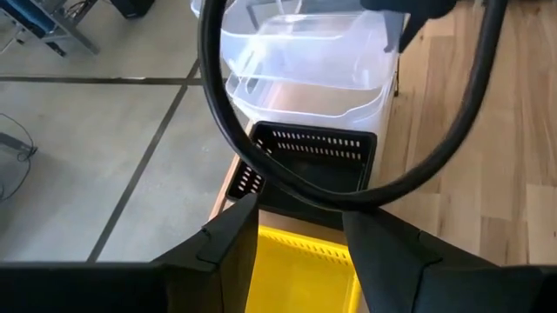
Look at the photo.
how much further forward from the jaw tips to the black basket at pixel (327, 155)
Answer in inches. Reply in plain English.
Estimated 11.7 inches.
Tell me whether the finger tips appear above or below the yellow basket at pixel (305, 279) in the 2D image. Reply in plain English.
In the 2D image, the finger tips are above the yellow basket at pixel (305, 279).
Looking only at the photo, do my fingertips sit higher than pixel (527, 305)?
Yes.
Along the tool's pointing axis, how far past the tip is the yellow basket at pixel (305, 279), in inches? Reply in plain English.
About 6.9 inches along the axis.
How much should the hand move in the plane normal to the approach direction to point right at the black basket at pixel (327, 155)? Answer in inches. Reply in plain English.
Move the gripper 2.3 inches right and 3.2 inches down.
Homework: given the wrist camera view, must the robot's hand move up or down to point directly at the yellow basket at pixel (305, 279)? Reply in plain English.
Down.
